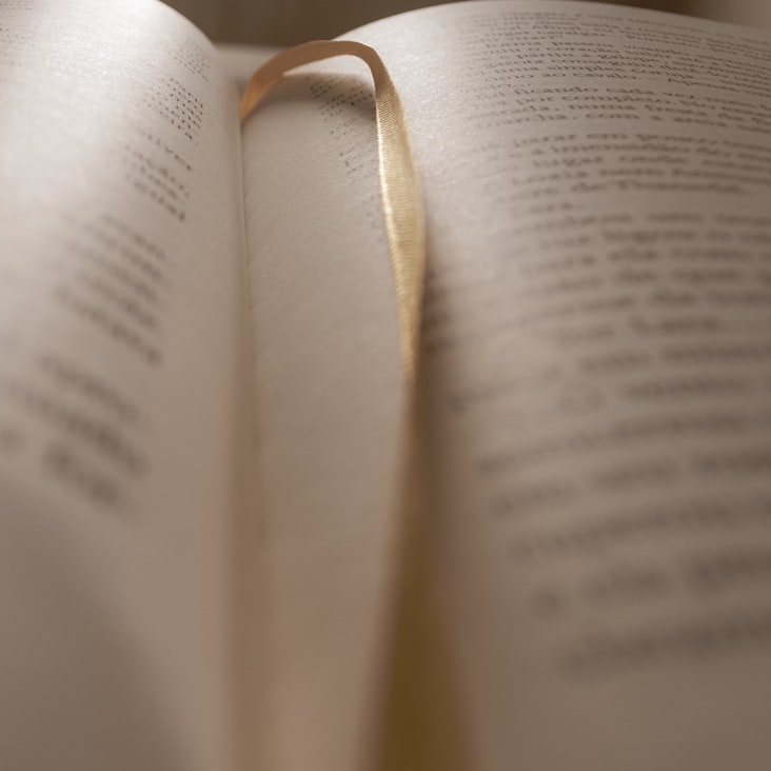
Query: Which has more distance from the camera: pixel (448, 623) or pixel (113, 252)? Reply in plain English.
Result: That would be pixel (113, 252).
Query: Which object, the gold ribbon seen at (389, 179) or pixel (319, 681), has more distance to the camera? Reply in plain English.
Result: The gold ribbon seen at (389, 179) lies farther out.
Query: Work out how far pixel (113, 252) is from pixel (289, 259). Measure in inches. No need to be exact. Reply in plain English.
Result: The distance is about 1 inch.
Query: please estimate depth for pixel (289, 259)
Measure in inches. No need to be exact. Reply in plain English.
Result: Estimated at 6 inches.
